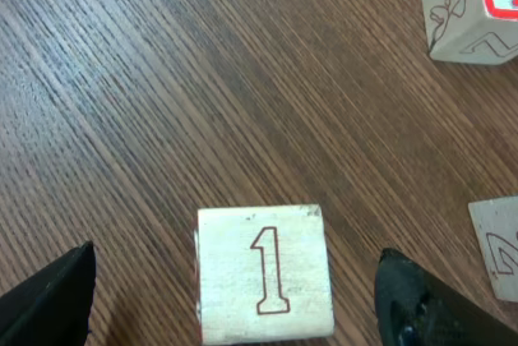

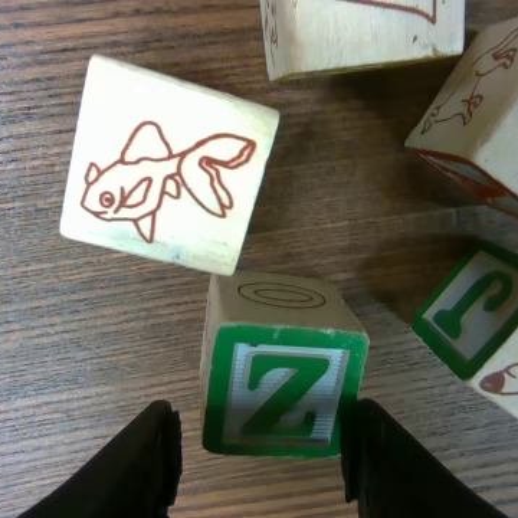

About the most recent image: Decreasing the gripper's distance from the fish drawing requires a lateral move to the left.
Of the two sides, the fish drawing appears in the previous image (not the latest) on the right.
